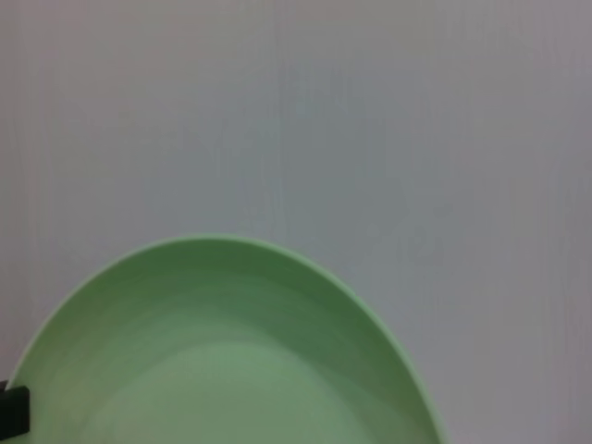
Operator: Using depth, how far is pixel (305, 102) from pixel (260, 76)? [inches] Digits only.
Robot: 1.3
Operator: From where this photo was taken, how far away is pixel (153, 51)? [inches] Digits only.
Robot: 13.9
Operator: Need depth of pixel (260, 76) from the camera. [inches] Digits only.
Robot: 13.6
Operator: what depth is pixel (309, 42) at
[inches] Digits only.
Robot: 13.5
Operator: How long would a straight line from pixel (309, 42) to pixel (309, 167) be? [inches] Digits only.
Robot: 3.0
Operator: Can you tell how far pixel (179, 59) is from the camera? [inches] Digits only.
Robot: 13.8
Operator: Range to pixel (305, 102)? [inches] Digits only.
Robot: 13.4
